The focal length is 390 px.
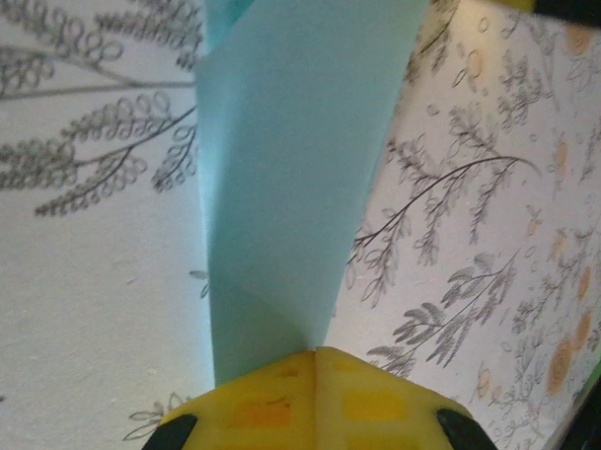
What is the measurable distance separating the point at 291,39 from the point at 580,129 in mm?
192

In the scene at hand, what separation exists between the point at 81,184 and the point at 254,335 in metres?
0.05

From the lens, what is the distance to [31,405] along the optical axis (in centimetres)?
6.4

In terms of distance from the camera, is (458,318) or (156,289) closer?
(156,289)

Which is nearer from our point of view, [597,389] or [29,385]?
[29,385]

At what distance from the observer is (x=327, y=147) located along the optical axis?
0.300 ft

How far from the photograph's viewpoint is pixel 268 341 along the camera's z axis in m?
0.09

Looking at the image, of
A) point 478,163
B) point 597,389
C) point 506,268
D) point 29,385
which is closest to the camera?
point 29,385

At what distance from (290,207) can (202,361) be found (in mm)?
38

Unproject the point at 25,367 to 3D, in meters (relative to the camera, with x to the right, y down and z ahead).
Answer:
(-0.044, 0.023, 0.062)

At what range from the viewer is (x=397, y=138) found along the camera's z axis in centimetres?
11.0

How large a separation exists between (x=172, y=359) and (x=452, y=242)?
10.2cm

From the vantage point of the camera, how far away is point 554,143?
180 mm

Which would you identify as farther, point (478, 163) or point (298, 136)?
point (478, 163)

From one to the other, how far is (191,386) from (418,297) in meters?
0.08

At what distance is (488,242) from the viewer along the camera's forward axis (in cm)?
15.3

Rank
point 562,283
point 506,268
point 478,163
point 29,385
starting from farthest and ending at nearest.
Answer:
point 562,283, point 506,268, point 478,163, point 29,385

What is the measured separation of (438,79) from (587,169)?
0.519ft

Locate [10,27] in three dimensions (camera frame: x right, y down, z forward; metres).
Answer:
(-0.041, -0.028, 0.055)

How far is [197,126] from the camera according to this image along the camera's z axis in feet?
0.24

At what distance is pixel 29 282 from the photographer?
61mm

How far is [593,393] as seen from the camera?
0.31m

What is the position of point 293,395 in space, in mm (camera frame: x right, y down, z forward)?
(-1, 31, 69)
